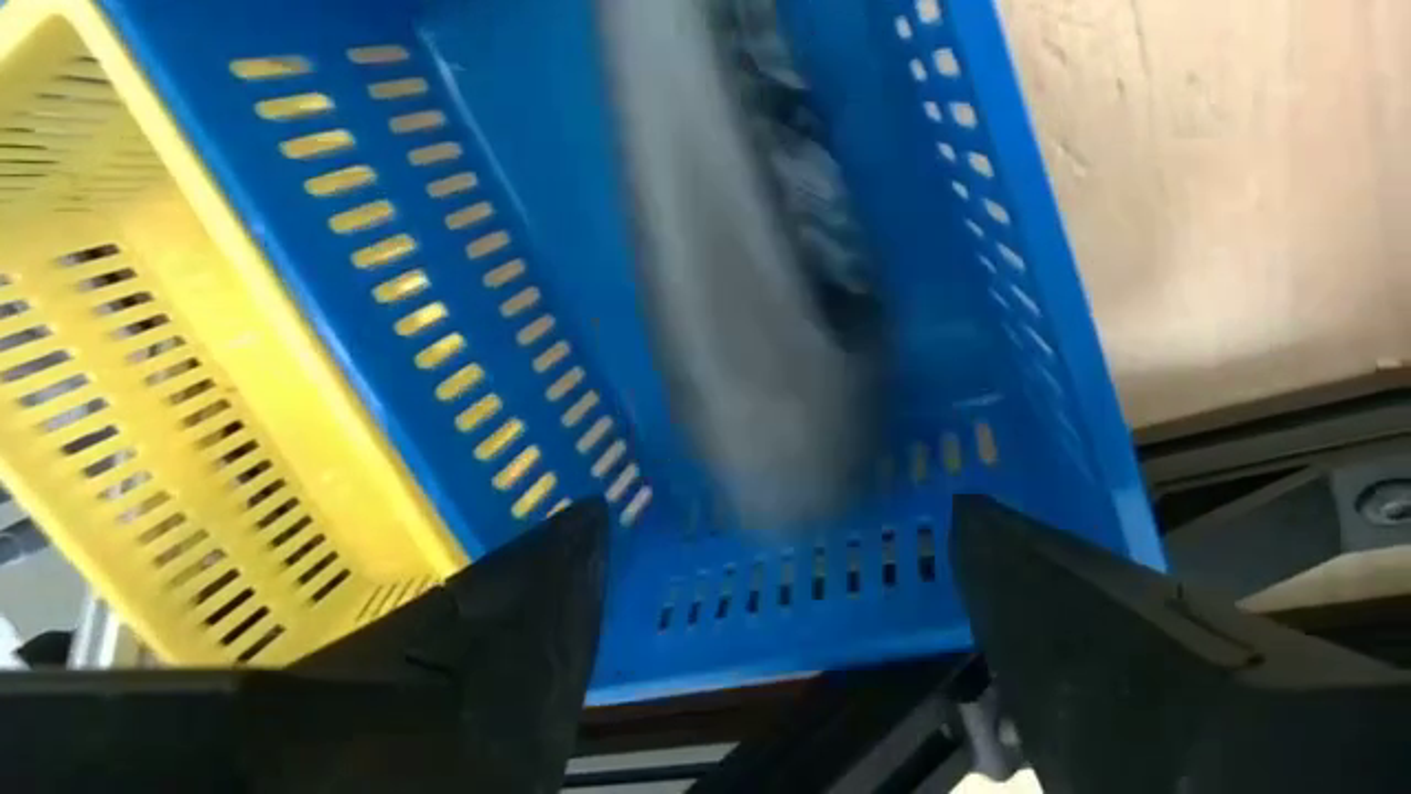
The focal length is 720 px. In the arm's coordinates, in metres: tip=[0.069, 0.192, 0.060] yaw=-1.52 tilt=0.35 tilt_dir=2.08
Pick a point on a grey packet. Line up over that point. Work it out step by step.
Grey packet: at (739, 287)
Spot straight below the gripper: (825, 400)
Error right in the image ≈ -0.018 m
Error up in the image ≈ 0.023 m
Image right, in the arm's axes = (cos(yaw), sin(yaw)) = (cos(-1.52), sin(-1.52)) = (0.051, -0.999)
Image up, in the arm's axes = (-sin(yaw), cos(yaw)) = (0.999, 0.051)
Move = error right × image right + error up × image up = -0.018 × (0.051, -0.999) + 0.023 × (0.999, 0.051) = (0.022, 0.019) m
Target = tip + move = (0.069, 0.192) + (0.022, 0.019) = (0.091, 0.211) m
Distance to move = √(0.022² + 0.019²) = 0.029 m
Lined up before the move (within 0.02 m)? 0.029 ≥ 0.02, so no
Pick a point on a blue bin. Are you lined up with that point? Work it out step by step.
Blue bin: at (968, 398)
Spot straight below the gripper: (825, 400)
Error right in the image ≈ 0.028 m
Error up in the image ≈ -0.003 m
Image right, in the arm's axes = (cos(yaw), sin(yaw)) = (cos(-1.52), sin(-1.52)) = (0.051, -0.999)
Image up, in the arm's axes = (-sin(yaw), cos(yaw)) = (0.999, 0.051)
Move = error right × image right + error up × image up = 0.028 × (0.051, -0.999) + (-0.003) × (0.999, 0.051) = (-0.002, -0.028) m
Target = tip + move = (0.069, 0.192) + (-0.002, -0.028) = (0.067, 0.164) m
Distance to move = √((-0.002)² + (-0.028)²) = 0.028 m
Lined up (within 0.02 m)? 0.028 ≥ 0.02, so no
